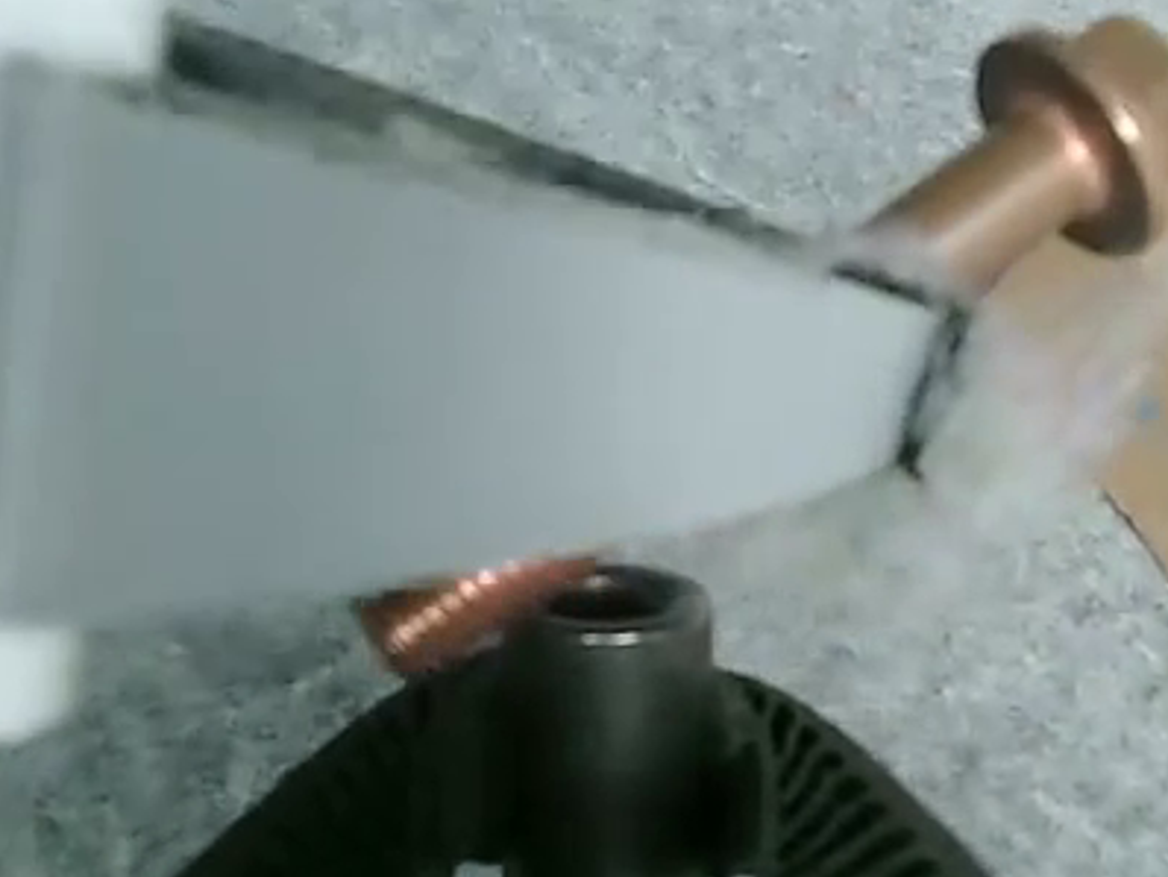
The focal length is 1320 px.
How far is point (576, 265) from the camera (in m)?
0.06
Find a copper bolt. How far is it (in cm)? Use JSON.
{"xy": [1096, 112], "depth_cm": 10.1}
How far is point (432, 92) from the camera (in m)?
0.31
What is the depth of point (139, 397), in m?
0.05
